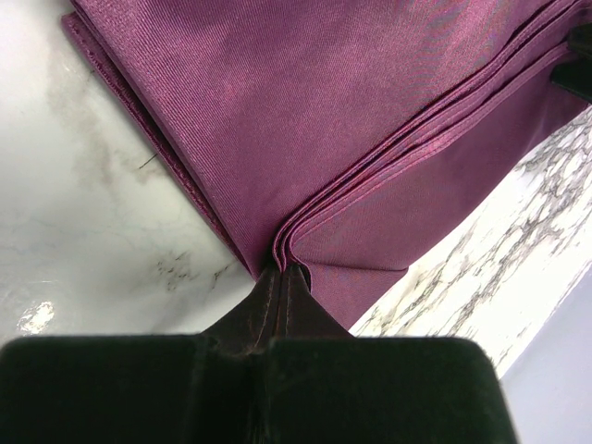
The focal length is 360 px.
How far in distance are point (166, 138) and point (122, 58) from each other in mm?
23

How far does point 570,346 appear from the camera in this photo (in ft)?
1.808

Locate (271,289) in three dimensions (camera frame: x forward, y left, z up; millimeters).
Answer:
(114, 8, -20)

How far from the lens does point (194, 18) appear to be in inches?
3.69

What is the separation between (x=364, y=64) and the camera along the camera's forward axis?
132 mm

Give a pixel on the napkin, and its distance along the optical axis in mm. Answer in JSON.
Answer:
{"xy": [369, 111], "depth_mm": 144}

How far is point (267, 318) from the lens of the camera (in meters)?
0.090

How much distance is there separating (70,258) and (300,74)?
0.091 m

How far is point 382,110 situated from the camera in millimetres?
148

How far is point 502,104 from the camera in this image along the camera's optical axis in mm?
193

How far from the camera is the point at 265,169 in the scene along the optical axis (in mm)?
128

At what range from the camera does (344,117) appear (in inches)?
5.43

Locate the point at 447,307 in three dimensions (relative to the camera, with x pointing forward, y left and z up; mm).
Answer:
(289, -119, -67)

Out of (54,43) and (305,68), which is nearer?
(54,43)

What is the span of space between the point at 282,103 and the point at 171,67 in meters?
0.037

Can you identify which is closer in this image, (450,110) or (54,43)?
(54,43)

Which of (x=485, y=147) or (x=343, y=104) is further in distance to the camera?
(x=485, y=147)

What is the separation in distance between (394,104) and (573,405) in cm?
58.6
